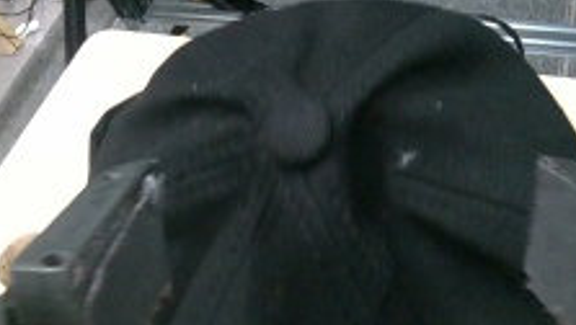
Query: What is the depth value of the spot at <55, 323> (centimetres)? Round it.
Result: Its depth is about 7 centimetres.
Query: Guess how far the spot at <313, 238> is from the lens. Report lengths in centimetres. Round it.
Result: Roughly 13 centimetres.
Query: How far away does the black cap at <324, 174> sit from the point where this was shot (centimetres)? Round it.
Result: Roughly 13 centimetres from the viewpoint.
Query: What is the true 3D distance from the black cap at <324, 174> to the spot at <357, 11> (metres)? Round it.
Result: It comes to 0.05 metres.
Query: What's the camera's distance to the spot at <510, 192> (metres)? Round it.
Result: 0.14 metres.
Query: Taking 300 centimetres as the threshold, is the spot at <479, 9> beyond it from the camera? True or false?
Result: False.
